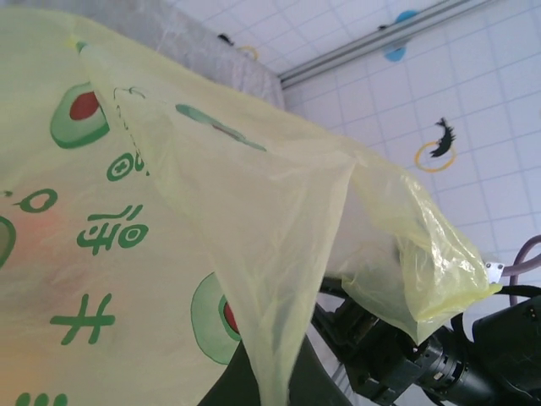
Query: What's the z-distance of the surface at (467, 151) from the camera (centimeters)? Round it.
Result: ~69 centimeters
Query: How much distance lies between the surface at (483, 193) and the surface at (270, 15), point to point (centimeters)? Round it.
Result: ~56 centimeters
Query: Range to the surface at (499, 93) (centimeters)? Round it.
Result: ~66 centimeters
Query: Compute the depth of the surface at (270, 15) in camera coordinates. Use centimeters. Round it.
Result: ~61 centimeters
Query: Depth reading at the surface at (483, 193) (centimeters)? Round it.
Result: ~68 centimeters
Query: Not the pixel distance, the real one: how far is the surface at (380, 136) from the surface at (499, 93) (centimeters)? Round it.
Result: ~24 centimeters
